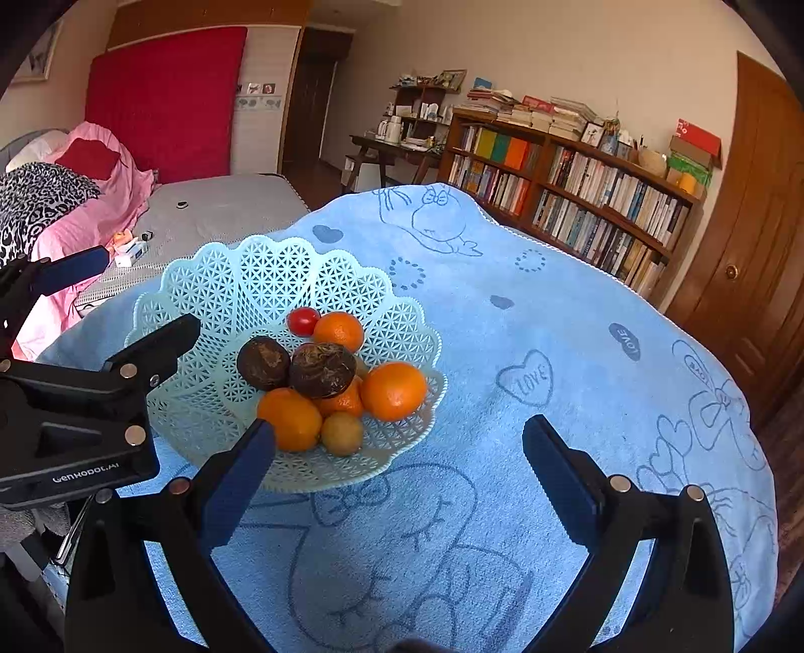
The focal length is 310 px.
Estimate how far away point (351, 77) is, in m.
3.464
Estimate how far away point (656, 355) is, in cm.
35.3
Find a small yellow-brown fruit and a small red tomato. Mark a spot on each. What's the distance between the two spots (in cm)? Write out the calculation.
Small yellow-brown fruit: pixel (341, 433), depth ≈ 16.6 cm
Small red tomato: pixel (303, 320), depth ≈ 24.3 cm
Offset in the image plane ≈ 8.0 cm
Depth offset = 24.3 - 16.6 = 7.7 cm
Total distance = √(offset in the image plane² + depth offset²) = √(8.0² + 7.7²) = 11.1 cm
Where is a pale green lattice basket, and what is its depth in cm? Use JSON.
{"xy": [261, 282], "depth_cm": 25.0}
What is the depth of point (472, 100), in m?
1.527
